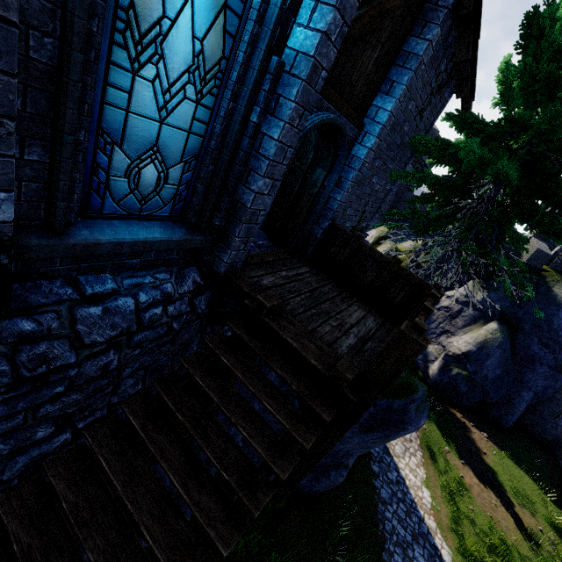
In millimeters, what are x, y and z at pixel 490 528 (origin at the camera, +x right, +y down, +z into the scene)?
(9538, 11257, 12797)

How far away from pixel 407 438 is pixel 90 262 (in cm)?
1686

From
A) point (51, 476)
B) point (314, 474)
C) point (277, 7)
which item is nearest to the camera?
point (51, 476)

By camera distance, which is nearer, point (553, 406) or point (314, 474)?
point (314, 474)

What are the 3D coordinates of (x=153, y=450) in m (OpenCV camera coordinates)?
(-1.32, 1.75, 2.90)

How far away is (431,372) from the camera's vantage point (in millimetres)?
21125

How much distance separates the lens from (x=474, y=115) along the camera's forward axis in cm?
779

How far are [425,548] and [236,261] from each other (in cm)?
1367

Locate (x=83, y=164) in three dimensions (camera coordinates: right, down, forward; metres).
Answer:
(-1.80, -1.06, 2.57)

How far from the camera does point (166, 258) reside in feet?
13.3

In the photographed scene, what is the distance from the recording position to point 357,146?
600 centimetres

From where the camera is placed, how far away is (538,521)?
14195 millimetres

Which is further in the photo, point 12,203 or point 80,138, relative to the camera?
point 80,138

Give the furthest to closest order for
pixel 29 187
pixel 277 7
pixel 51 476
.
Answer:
pixel 277 7 → pixel 51 476 → pixel 29 187

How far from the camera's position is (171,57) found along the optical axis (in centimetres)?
264

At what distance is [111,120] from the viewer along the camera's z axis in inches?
102

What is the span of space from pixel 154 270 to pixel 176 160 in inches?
60.8

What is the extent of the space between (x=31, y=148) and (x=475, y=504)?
19912mm

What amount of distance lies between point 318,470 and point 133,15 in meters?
10.6

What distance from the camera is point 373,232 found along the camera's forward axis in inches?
551

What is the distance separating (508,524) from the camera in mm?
13406

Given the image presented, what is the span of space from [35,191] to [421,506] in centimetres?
1647
